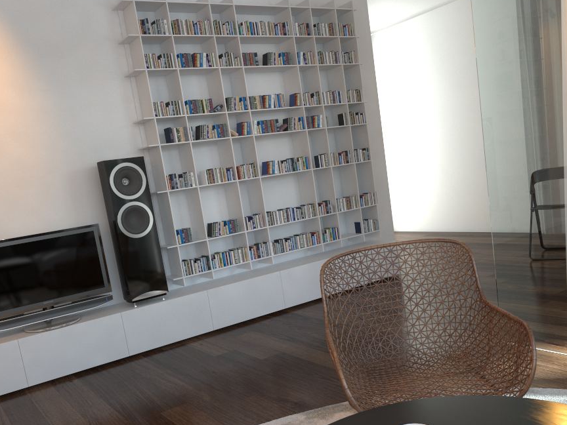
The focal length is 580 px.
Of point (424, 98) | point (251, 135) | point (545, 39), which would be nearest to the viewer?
point (545, 39)

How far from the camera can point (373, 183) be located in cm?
528

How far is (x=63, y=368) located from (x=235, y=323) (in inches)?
49.1

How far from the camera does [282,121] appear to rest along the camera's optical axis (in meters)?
5.02

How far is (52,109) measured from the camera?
4008 mm

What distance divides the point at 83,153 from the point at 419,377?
285 cm

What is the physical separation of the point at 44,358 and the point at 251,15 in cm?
307

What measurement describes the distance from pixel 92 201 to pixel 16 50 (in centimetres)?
106

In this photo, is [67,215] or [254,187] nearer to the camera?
[67,215]

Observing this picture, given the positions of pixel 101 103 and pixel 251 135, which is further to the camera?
pixel 251 135

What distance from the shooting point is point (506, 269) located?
9.95 feet

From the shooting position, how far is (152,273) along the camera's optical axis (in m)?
4.01

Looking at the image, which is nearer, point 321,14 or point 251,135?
point 251,135

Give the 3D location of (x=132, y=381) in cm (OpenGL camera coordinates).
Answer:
(-90, -101, -340)

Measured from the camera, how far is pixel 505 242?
119 inches

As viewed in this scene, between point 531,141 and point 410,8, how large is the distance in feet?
16.0

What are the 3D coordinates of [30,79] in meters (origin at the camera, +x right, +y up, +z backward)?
(-1.66, 0.87, -3.94)

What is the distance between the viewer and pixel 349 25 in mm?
5179

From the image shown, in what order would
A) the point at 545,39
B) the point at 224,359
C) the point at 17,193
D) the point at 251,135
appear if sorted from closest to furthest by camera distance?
the point at 545,39 < the point at 224,359 < the point at 17,193 < the point at 251,135

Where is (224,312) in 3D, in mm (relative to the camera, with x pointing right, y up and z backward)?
(-441, -743, -4272)

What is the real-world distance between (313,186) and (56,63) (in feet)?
6.99

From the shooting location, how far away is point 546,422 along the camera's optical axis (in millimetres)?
1233

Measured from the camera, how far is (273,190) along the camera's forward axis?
4.96m
